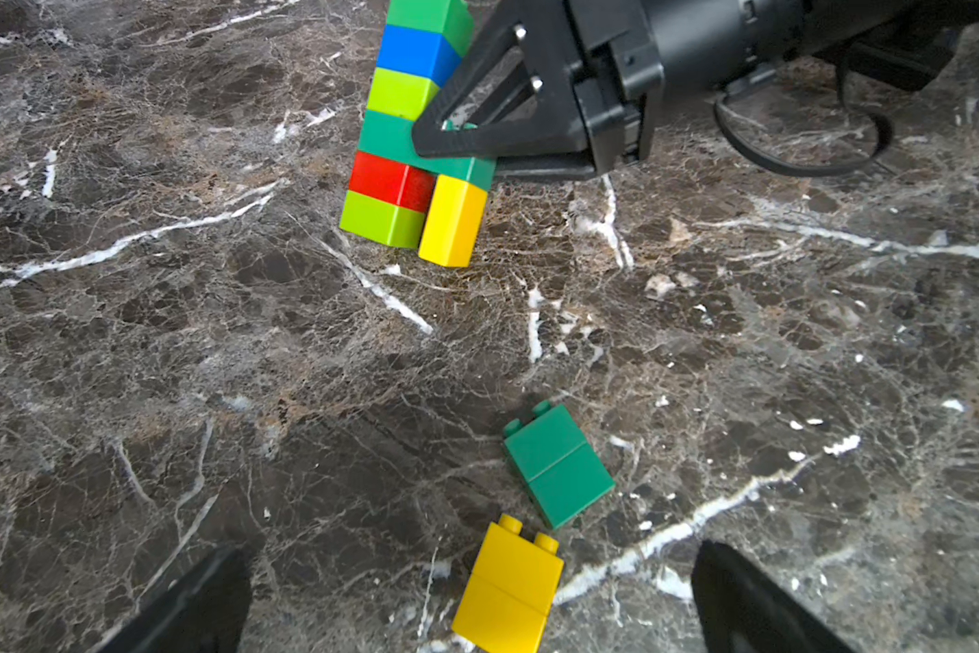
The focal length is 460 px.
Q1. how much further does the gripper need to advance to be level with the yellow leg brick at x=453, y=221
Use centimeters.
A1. 16.0 centimeters

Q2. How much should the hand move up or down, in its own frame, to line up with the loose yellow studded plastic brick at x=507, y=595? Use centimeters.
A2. 8.5 centimeters down

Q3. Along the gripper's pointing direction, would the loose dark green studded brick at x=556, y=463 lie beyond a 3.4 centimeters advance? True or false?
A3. true

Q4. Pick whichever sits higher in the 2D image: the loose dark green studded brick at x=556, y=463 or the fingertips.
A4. the loose dark green studded brick at x=556, y=463

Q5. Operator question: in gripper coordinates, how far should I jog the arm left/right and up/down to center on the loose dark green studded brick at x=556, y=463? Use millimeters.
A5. 40 millimeters right / 57 millimeters down

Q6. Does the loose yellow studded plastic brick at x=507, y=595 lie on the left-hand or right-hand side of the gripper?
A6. right

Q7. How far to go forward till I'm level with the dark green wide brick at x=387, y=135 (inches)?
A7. 7.0 inches

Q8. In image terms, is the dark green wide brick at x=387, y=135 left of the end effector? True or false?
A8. true

